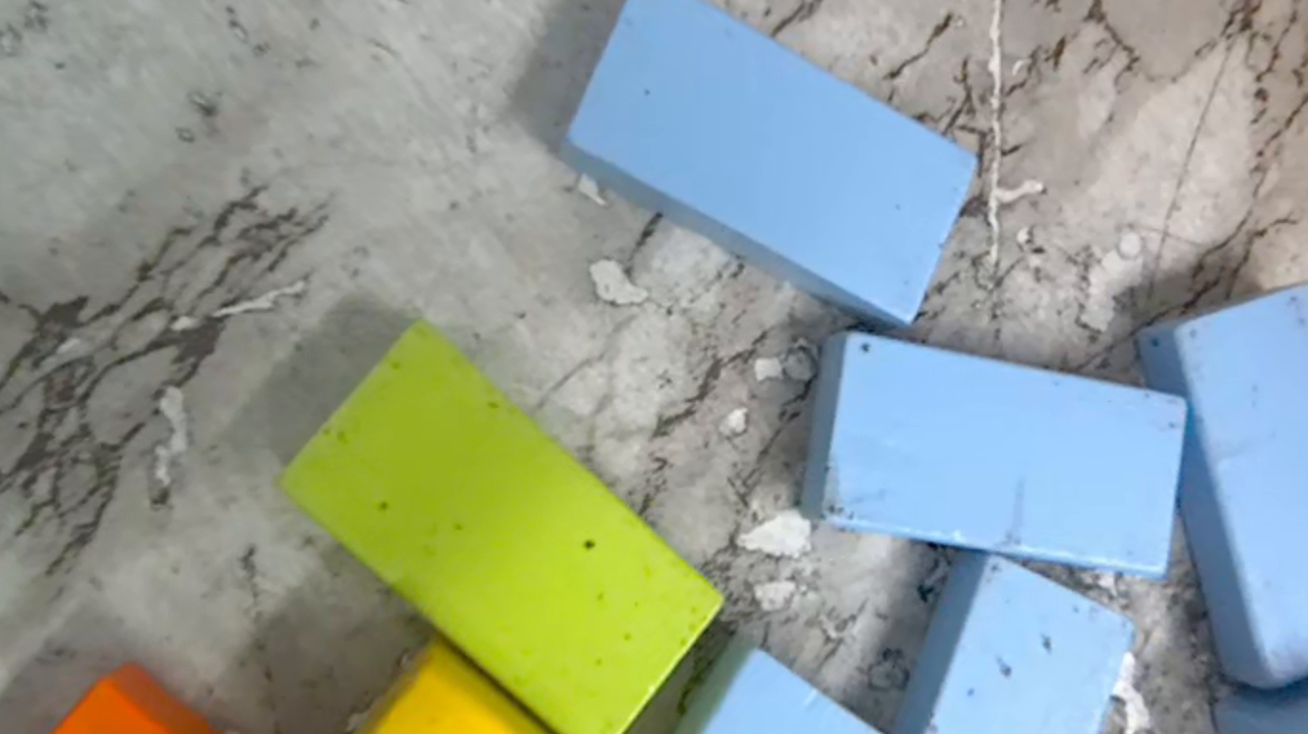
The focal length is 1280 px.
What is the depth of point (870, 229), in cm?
19.6
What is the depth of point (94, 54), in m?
0.182
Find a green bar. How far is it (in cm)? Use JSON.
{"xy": [433, 479], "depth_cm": 17.8}
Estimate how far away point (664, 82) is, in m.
0.188
